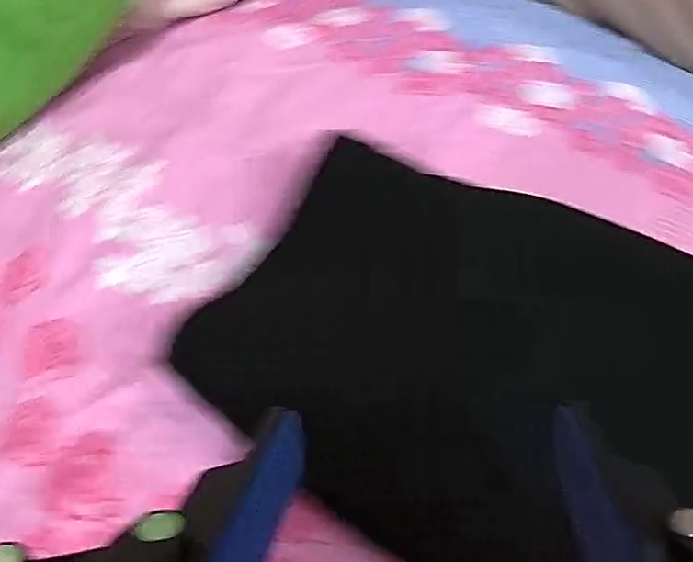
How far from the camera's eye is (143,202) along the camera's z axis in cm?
30.4

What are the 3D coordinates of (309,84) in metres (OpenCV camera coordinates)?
(-0.029, -0.140, 0.388)

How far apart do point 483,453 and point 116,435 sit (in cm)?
15.0

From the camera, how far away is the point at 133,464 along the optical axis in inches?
8.24

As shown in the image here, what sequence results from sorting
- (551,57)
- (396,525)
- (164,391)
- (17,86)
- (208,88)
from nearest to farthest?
1. (396,525)
2. (164,391)
3. (17,86)
4. (208,88)
5. (551,57)

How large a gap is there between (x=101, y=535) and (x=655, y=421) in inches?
9.19

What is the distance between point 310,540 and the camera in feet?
0.639

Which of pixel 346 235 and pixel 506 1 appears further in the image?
pixel 506 1

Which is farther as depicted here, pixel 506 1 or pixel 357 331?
pixel 506 1

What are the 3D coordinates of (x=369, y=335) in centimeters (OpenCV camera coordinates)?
(1.0, 2.3, 23.8)

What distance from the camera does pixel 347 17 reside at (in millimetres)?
464

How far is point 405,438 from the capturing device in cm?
21.3

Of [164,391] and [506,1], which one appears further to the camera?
[506,1]

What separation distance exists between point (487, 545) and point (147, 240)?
219 millimetres

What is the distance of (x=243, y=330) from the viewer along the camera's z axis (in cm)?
24.4

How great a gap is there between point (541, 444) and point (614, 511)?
13.9cm

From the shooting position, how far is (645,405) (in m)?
0.218

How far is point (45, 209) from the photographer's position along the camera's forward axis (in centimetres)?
30.0

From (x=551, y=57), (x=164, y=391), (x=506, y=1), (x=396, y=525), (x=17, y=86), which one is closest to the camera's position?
(x=396, y=525)

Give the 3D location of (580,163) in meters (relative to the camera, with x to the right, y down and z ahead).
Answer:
(0.154, -0.078, 0.346)

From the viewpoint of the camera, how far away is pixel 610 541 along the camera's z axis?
78 millimetres

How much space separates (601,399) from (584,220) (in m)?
0.095

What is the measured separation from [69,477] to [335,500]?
0.112m
